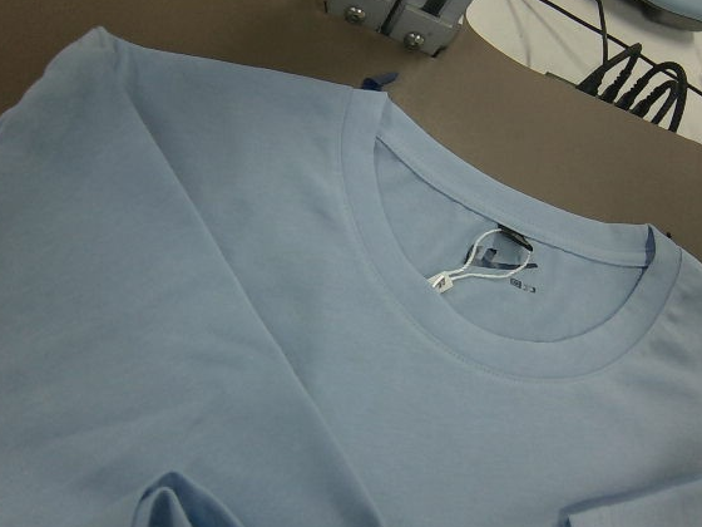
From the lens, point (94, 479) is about 18 centimetres away.
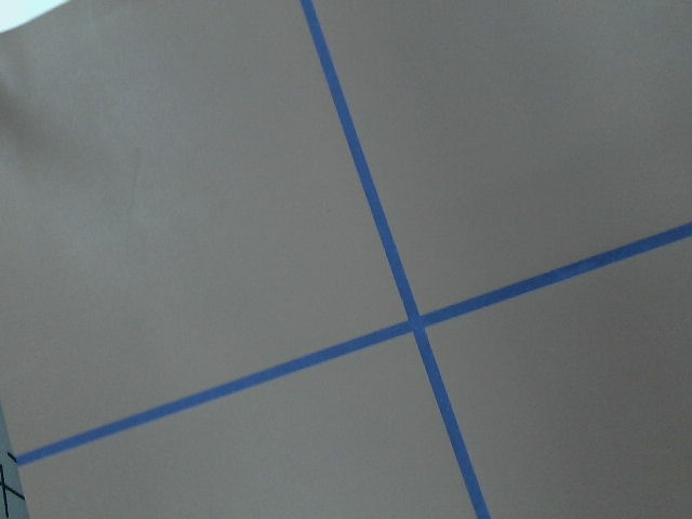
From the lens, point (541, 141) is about 40 centimetres away.
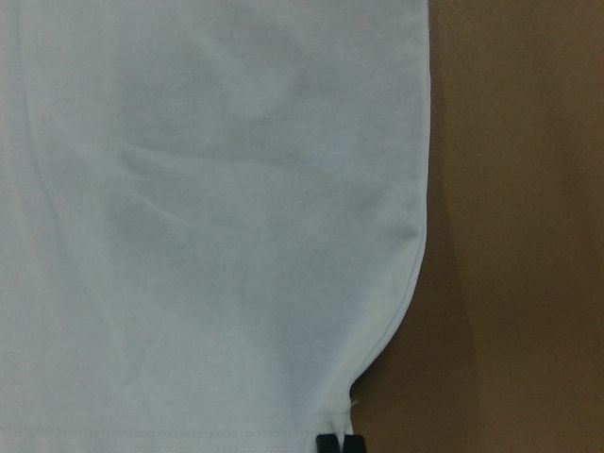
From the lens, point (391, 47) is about 20 centimetres away.
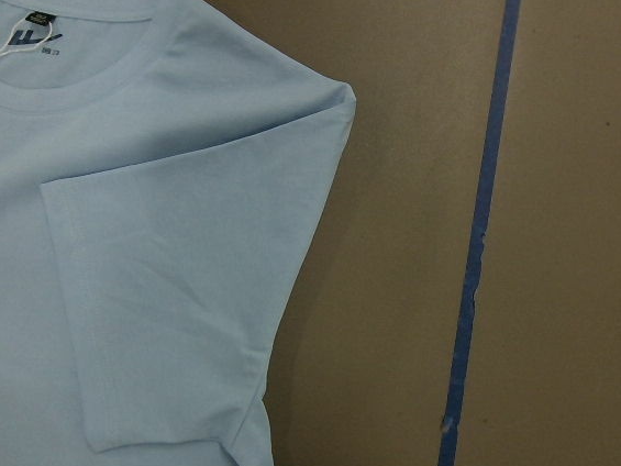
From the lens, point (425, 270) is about 34 centimetres away.
